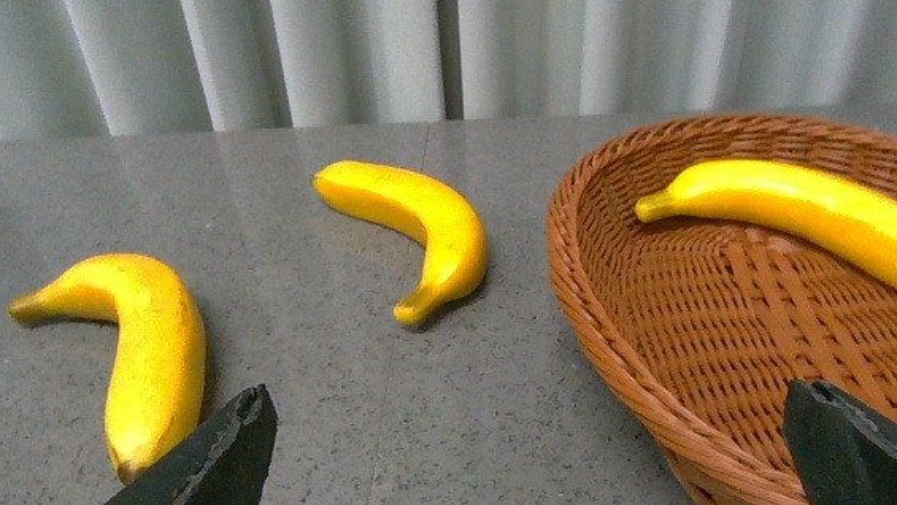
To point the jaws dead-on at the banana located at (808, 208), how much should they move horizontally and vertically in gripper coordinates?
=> Right: 19.5 centimetres, down: 8.9 centimetres
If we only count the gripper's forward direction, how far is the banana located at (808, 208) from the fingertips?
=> 25.6 centimetres
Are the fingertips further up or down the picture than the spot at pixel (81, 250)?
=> Down
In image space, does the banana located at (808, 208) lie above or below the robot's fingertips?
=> Above
